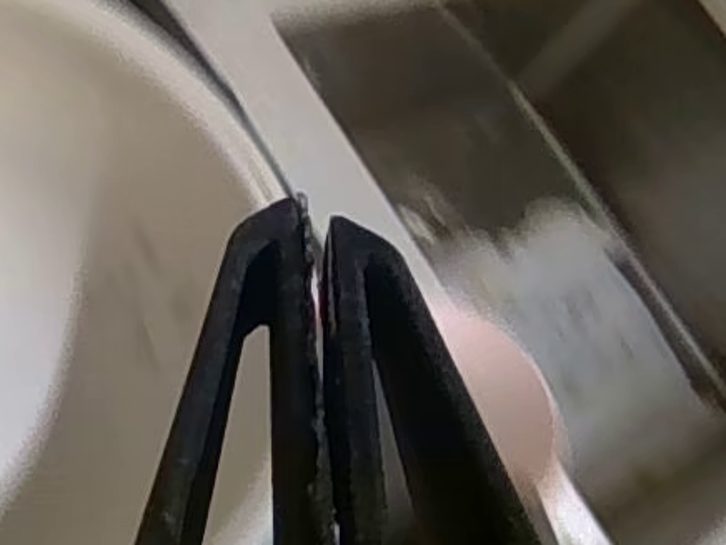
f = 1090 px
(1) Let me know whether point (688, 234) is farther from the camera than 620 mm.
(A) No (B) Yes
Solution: (B)
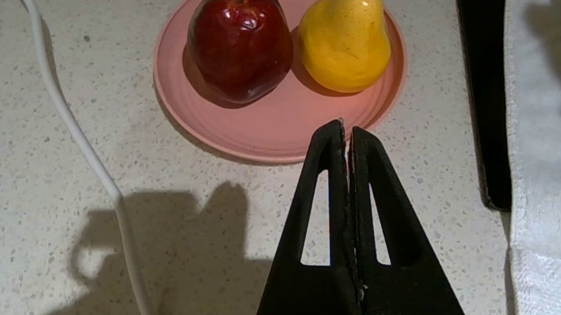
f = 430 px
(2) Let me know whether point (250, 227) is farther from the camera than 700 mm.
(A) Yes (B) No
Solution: (B)
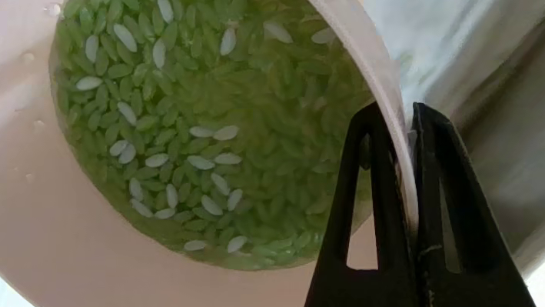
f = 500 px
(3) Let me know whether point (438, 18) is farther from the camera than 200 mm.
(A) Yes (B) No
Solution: (A)
